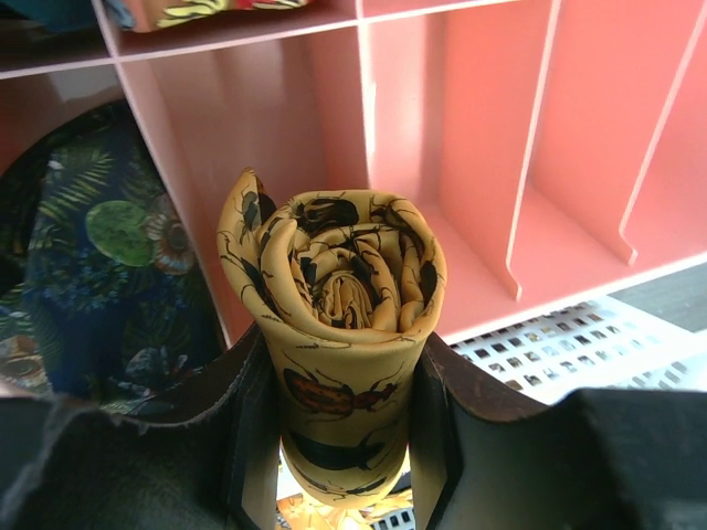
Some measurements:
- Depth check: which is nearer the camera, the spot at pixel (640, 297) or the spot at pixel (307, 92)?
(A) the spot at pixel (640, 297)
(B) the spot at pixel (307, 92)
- (B)
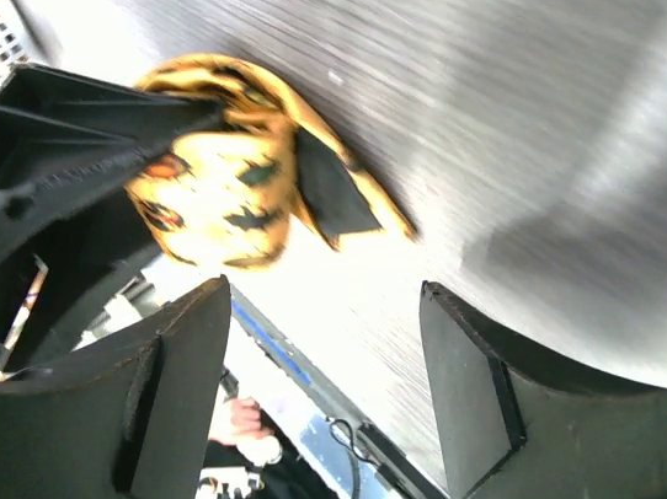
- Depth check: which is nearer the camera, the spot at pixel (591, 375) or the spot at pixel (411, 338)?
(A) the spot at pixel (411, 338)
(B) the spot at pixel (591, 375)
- (B)
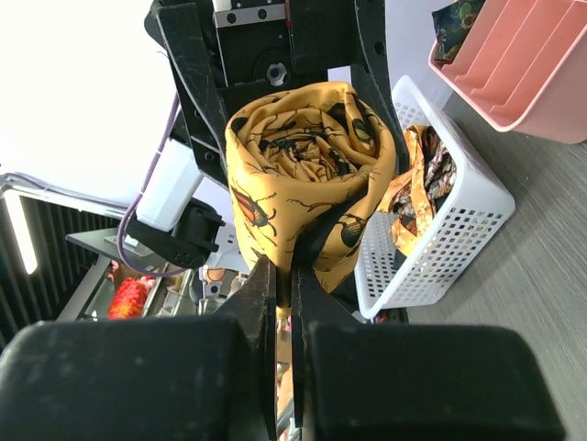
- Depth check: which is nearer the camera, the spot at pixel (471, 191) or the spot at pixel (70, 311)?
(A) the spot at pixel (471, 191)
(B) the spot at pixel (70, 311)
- (A)
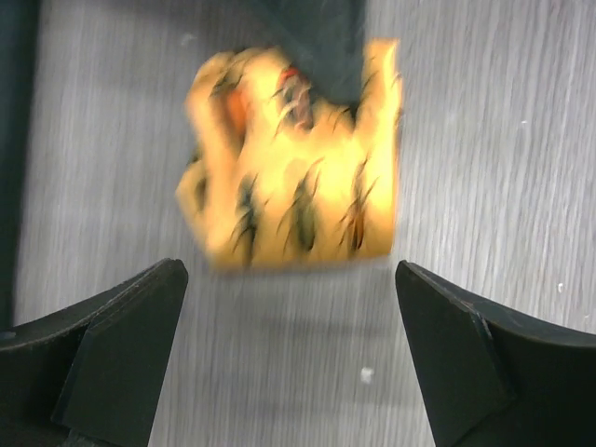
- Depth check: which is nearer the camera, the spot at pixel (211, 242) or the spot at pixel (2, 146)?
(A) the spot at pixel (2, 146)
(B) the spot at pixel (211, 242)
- (B)
